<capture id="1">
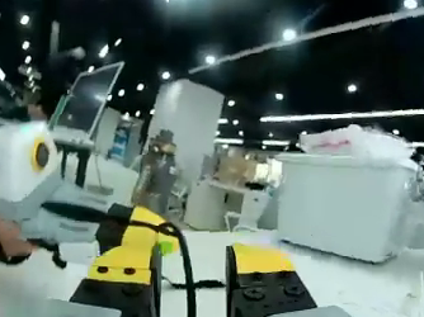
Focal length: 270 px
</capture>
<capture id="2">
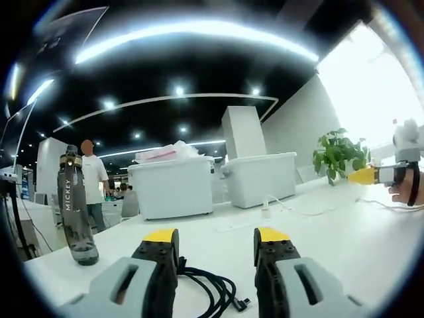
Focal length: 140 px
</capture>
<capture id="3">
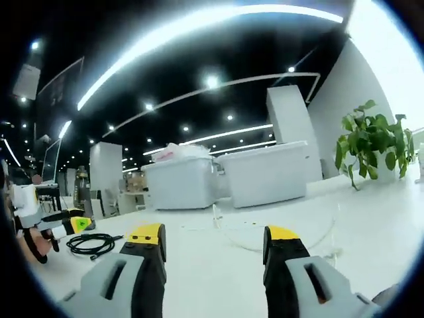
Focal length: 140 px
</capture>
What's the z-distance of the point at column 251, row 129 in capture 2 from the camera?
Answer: 3.11 meters
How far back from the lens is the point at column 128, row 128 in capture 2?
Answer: 3.47 meters
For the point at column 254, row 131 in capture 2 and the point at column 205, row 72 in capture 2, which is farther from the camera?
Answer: The point at column 254, row 131 in capture 2
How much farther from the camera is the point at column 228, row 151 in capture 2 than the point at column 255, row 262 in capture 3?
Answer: 3.30 meters
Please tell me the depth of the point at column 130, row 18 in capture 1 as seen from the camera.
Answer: 0.71 meters
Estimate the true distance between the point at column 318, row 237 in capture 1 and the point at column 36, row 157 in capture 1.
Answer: 0.73 meters
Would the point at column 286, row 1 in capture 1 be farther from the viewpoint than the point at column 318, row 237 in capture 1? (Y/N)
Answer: Y
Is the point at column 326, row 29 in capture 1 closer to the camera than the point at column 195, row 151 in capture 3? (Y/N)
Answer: N
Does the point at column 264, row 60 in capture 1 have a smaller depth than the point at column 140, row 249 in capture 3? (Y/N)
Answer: N
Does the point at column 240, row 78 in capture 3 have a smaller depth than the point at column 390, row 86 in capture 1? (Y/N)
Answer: Y
